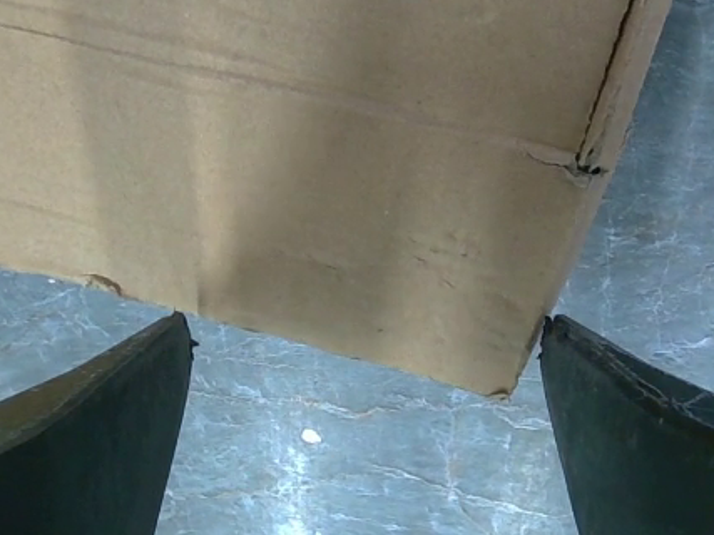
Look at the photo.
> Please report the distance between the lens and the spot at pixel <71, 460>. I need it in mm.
92 millimetres
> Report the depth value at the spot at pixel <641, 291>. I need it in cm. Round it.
19 centimetres
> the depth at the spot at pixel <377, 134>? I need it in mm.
125 millimetres
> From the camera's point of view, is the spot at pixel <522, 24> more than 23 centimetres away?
No
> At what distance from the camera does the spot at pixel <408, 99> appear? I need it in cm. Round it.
12 centimetres
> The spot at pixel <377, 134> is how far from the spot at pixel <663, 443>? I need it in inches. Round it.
3 inches
